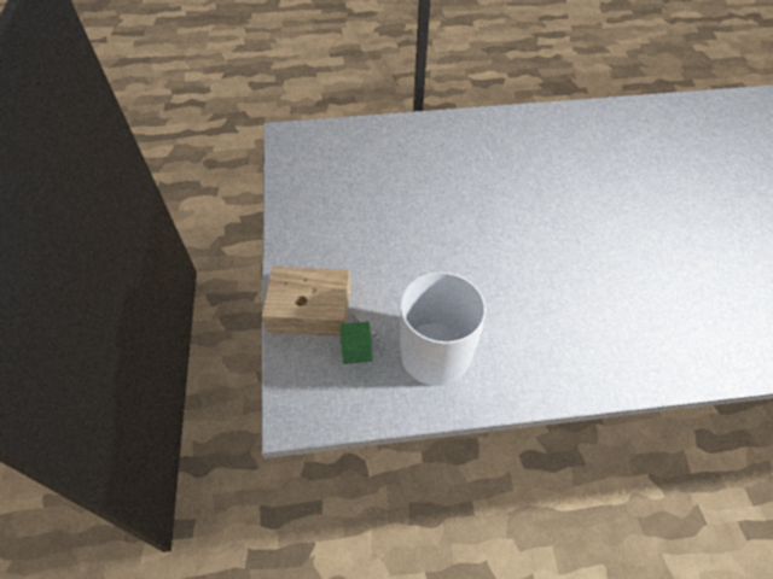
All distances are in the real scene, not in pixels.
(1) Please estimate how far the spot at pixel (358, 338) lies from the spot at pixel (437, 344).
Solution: 0.18 m.
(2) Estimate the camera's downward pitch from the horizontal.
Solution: 55 degrees.
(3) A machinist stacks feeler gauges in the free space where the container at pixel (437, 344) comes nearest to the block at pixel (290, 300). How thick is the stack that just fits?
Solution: 0.11 m.
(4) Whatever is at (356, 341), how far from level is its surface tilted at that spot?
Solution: 1 degree.
